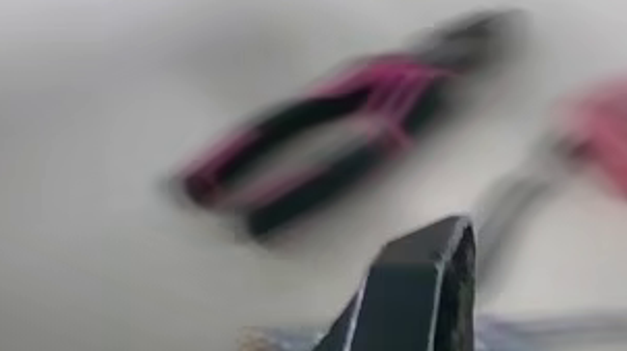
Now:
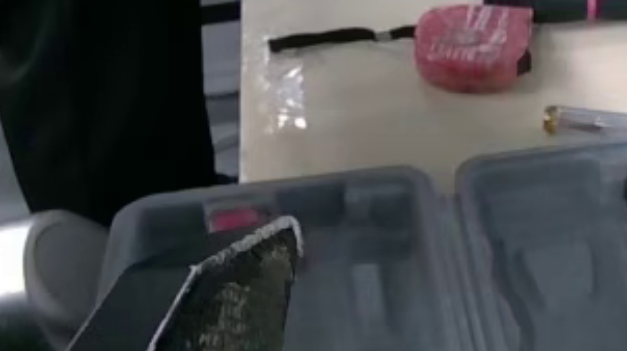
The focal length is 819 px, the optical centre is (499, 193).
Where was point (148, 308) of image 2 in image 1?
on the gripper
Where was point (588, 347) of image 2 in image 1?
out of view
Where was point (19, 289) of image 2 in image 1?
out of view
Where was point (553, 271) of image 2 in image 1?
out of view
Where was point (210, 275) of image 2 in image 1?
on the gripper
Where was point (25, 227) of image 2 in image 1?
out of view
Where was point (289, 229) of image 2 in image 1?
on the gripper
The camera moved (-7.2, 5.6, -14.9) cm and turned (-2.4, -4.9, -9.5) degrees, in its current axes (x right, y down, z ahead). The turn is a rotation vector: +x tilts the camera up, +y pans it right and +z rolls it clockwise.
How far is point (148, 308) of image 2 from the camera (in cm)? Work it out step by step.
Match in image 1: it moves with the camera, so can't triangulate
Depth ≈ 6.8 cm
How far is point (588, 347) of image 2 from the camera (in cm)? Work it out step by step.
Match in image 1: out of view, so can't triangulate
Depth ≈ 27.4 cm
